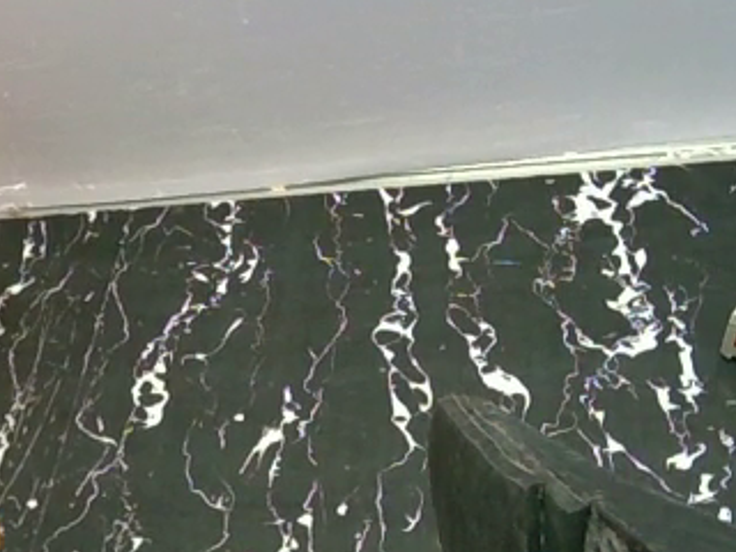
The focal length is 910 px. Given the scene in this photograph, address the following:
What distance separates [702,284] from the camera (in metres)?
0.577

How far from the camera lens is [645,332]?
1.830 ft

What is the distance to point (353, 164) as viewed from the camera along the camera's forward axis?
68.1cm

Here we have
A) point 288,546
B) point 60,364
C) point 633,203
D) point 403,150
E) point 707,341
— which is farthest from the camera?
point 403,150

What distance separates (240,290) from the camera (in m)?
0.618

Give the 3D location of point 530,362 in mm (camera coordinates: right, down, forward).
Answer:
(94, 51, 553)

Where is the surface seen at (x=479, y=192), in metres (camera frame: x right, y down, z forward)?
(0.075, -0.058, 0.654)

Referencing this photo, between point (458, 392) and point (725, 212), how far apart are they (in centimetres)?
21.4

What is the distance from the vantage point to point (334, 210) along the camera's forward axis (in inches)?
25.94

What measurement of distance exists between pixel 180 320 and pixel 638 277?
29.3 centimetres

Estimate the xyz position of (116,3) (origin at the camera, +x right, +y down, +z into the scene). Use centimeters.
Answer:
(-17.0, -18.5, 60.1)

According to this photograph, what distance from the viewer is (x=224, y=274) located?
63.0cm

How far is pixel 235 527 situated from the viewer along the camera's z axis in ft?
1.631

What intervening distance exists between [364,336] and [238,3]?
236 mm

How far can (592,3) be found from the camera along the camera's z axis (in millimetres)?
604

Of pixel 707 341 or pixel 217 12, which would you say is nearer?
pixel 707 341

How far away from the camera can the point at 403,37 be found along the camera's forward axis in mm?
620

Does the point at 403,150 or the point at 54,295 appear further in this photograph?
the point at 403,150

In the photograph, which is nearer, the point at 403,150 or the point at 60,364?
the point at 60,364

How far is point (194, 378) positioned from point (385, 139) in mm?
231

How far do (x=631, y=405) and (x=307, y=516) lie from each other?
0.190m

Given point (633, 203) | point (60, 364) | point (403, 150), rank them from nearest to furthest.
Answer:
1. point (60, 364)
2. point (633, 203)
3. point (403, 150)
